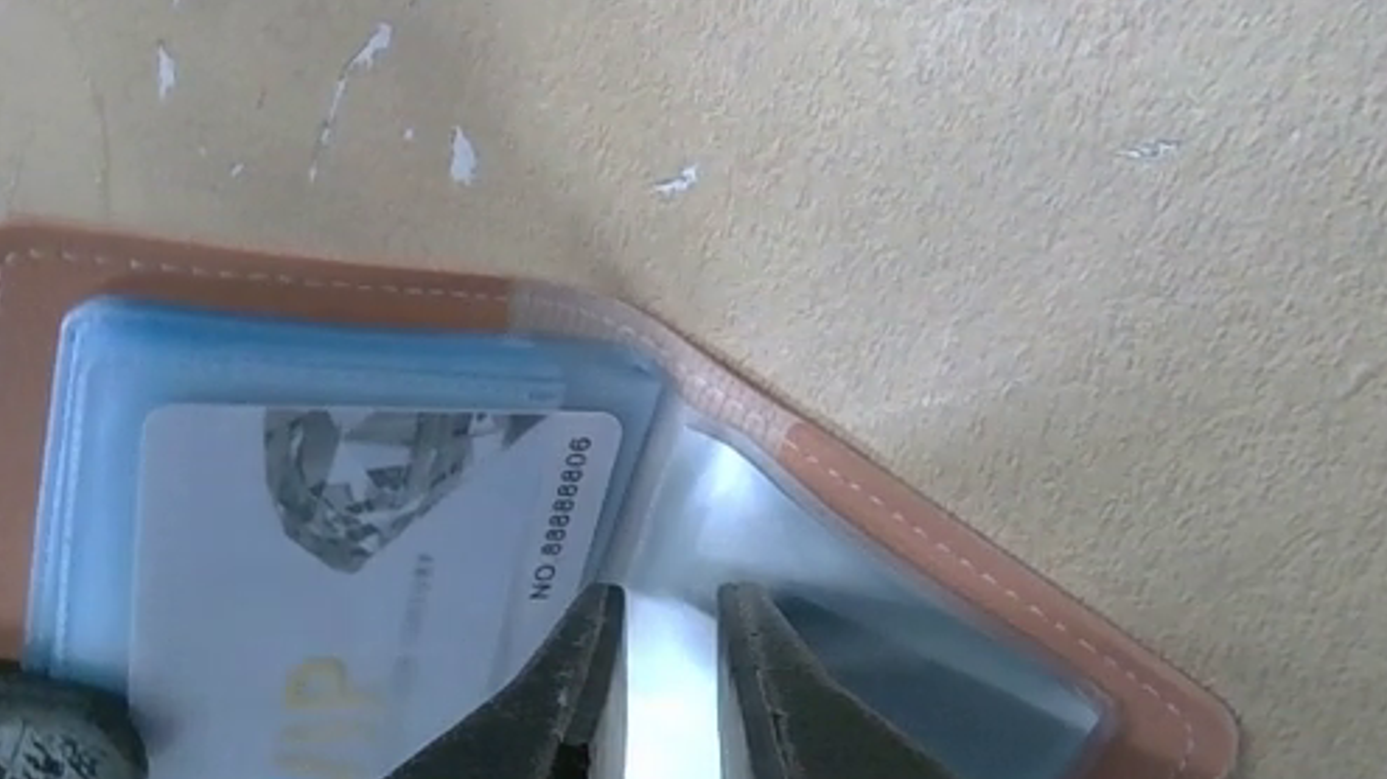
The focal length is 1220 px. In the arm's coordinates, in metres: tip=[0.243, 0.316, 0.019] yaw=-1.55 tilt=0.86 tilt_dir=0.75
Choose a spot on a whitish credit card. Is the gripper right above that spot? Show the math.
Whitish credit card: at (343, 547)
Spot straight below the gripper: (700, 592)
Offset right in the picture ≈ -0.023 m
Offset up in the picture ≈ 0.011 m
Picture right, in the arm's axes = (cos(yaw), sin(yaw)) = (cos(-1.55), sin(-1.55)) = (0.021, -1.000)
Picture up, in the arm's axes = (-sin(yaw), cos(yaw)) = (1.000, 0.021)
Move = offset right × picture right + offset up × picture up = -0.023 × (0.021, -1.000) + 0.011 × (1.000, 0.021) = (0.011, 0.023) m
Target = tip + move = (0.243, 0.316) + (0.011, 0.023) = (0.254, 0.339) m
Distance to move = √(0.011² + 0.023²) = 0.025 m
Lined up (within 0.02 m)? 0.025 ≥ 0.02, so no
